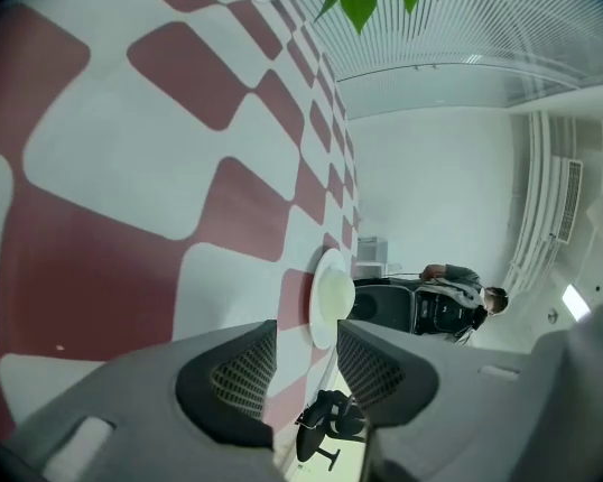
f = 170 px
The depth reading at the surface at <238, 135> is 109 millimetres.
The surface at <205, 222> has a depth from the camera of 91 millimetres.
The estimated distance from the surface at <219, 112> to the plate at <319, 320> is 243 millimetres.
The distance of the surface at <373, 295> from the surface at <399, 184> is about 1851 millimetres.
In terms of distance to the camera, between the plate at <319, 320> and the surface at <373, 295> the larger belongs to the surface at <373, 295>.
